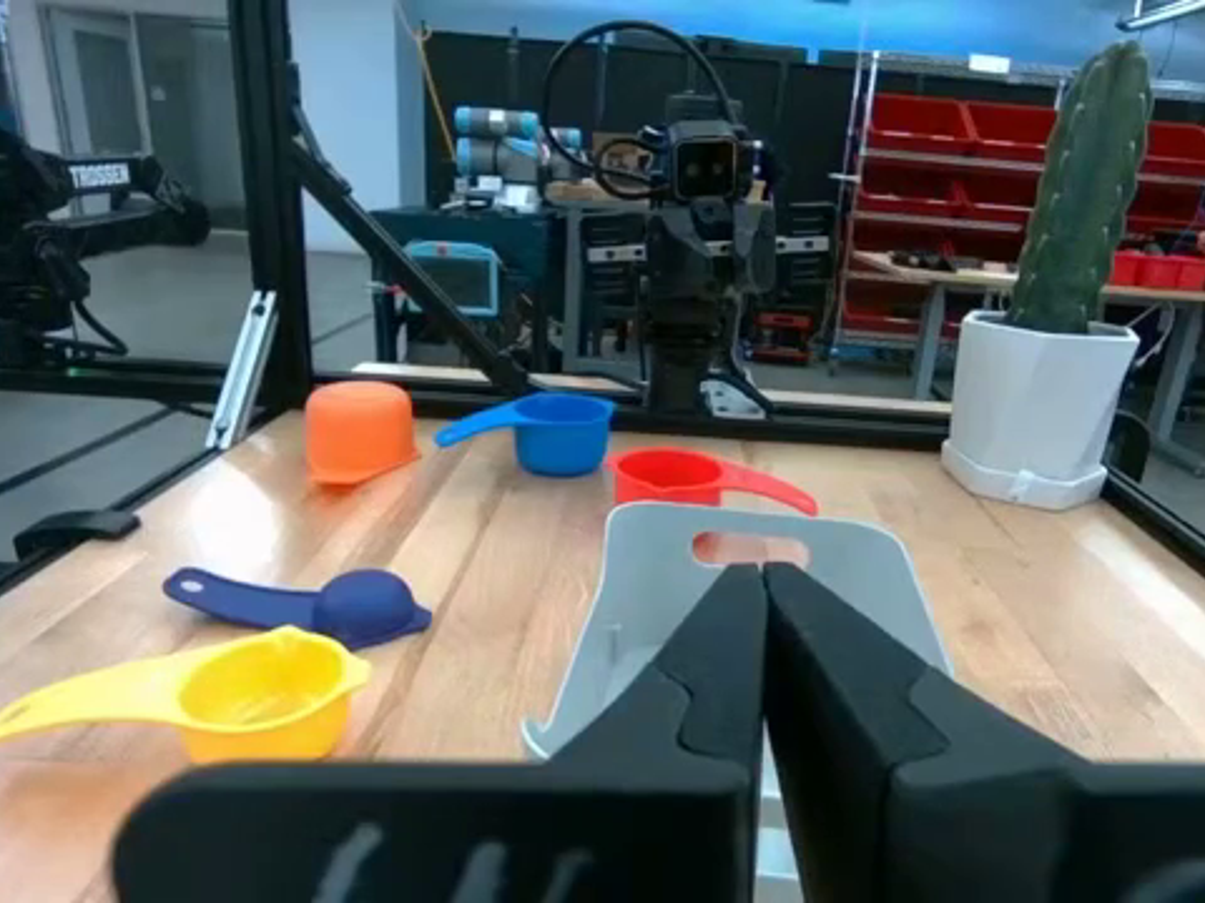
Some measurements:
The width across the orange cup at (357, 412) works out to 75 millimetres.
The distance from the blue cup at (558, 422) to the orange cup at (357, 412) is 148 millimetres.
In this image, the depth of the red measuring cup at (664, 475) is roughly 554 millimetres.
